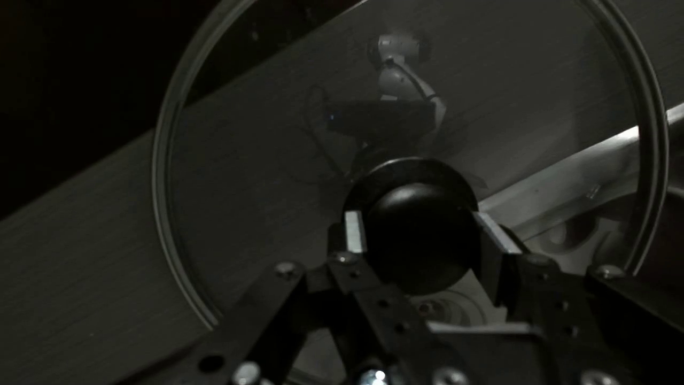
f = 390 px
Please tell me the depth of the surface at [276, 77] as seen from the camera. Answer in millimetres. Number only.
189
What's the z-distance of the black knob at [419, 226] from the camera, in millimetres? Number only.
154
Depth to the surface at [367, 276], please. Answer in millimetres. Number only.
115
In three-dimensional space, how far apart are the surface at [367, 276] and the black knob at [419, 226], in millimetres? Number only.
46
How far apart, point to point, are the surface at [457, 107] and the surface at [232, 63], in millimetres? Number only.
112
Check: the surface at [457, 107] nearer than 100 millimetres to camera? Answer yes or no.
no
Need depth of the surface at [232, 63] from the camera. Answer in millimetres. Number only.
188
